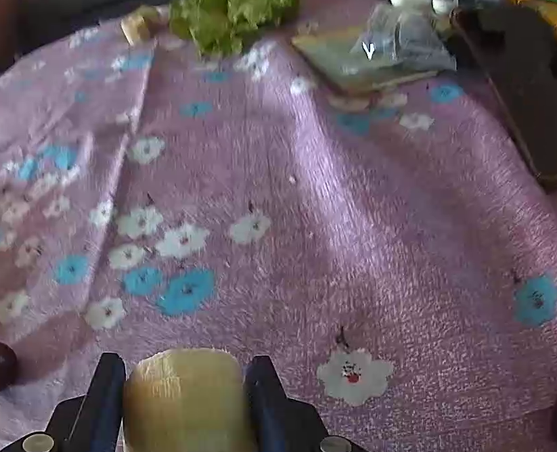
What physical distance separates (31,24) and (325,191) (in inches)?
65.62

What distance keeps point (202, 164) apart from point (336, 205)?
9.3 centimetres

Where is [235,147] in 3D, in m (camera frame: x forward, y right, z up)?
(0.250, -0.025, 0.048)

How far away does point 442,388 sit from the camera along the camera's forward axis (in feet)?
0.437

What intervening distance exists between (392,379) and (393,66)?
20.9 cm

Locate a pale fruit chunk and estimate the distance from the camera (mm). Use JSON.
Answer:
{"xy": [187, 416], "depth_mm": 93}

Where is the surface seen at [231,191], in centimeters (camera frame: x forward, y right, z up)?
(22.5, -2.5, 1.9)

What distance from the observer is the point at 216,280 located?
18.5 cm

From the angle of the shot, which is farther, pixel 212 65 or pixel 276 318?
pixel 212 65

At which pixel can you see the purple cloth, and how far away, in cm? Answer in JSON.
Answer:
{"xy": [323, 211], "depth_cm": 20.1}

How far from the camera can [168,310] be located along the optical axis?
17.7cm

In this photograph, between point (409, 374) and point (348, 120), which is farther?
point (348, 120)

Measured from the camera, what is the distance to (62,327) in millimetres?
178

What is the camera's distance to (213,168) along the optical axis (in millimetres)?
241

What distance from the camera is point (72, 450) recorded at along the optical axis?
6.7 centimetres

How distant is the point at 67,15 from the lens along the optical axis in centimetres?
127.4

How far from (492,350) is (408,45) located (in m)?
0.198

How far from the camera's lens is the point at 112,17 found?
127.3 cm

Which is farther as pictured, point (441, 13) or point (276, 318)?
point (441, 13)
